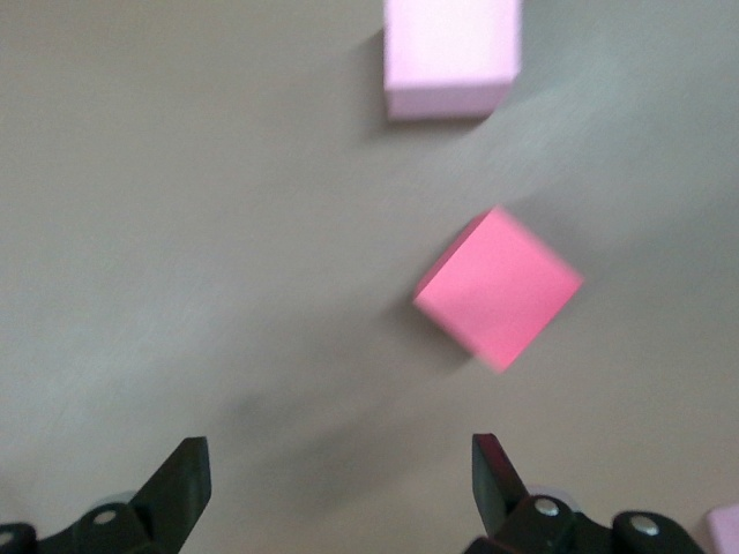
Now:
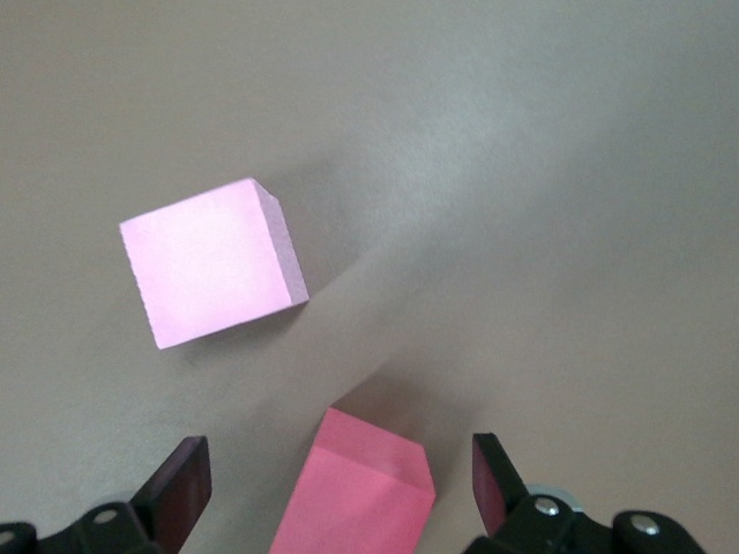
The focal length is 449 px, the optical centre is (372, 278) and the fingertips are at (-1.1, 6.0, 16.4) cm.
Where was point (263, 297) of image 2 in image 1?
[491, 66]
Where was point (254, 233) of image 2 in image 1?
[503, 4]
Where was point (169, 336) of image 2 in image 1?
[403, 70]
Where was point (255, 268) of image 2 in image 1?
[494, 36]
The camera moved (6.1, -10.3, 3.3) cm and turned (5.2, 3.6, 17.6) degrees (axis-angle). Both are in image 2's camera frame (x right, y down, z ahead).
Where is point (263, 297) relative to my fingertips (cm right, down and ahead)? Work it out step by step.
Same point in image 1: (491, 66)
Lens distortion: small
Without the rotation = (491, 66) rotated by (-5.2, -3.6, -17.6) degrees = (398, 95)
Disparity in y = 95 - 297 = -202 px
Pixels from centre = 95 - 278 = -183 px
Depth = (focal length * move down - pixels from centre * move ahead) / disparity = (449 * (-10.3) - (-183) * 3.3) / (-202) = (-4624.7 - (-603.9)) / (-202) = -4020.8 / (-202) = 19.9 cm
Right of the camera = (x - centre x) * depth / focal length = (263 - 372) * 19.9 / 449 = -4.8 cm
Down from the camera = (y - centre y) * depth / focal length = (297 - 278) * 19.9 / 449 = 0.8 cm
Offset = (right, down, depth) - fingertips = (-4.8, 0.8, 19.9) - (-1.1, 6.0, 16.4) = (-3.7, -5.2, 3.5) cm
If I closed now, would that point be between the fingertips? no
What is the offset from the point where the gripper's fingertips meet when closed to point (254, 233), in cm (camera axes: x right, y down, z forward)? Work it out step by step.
Same point in image 1: (503, 4)
Lens distortion: small
Without the rotation = (503, 4) rotated by (-5.2, -3.6, -17.6) degrees = (390, 39)
Disparity in y = 39 - 233 = -194 px
Pixels from centre = 39 - 278 = -239 px
Depth = (focal length * move down - pixels from centre * move ahead) / disparity = (449 * (-10.3) - (-239) * 3.3) / (-194) = (-4624.7 - (-788.7)) / (-194) = -3836 / (-194) = 19.8 cm
Right of the camera = (x - centre x) * depth / focal length = (254 - 372) * 19.8 / 449 = -5.2 cm
Down from the camera = (y - centre y) * depth / focal length = (233 - 278) * 19.8 / 449 = -2.0 cm
Offset = (right, down, depth) - fingertips = (-5.2, -2.0, 19.8) - (-1.1, 6.0, 16.4) = (-4.1, -8.0, 3.4) cm
If I closed now, would that point be between the fingertips? no
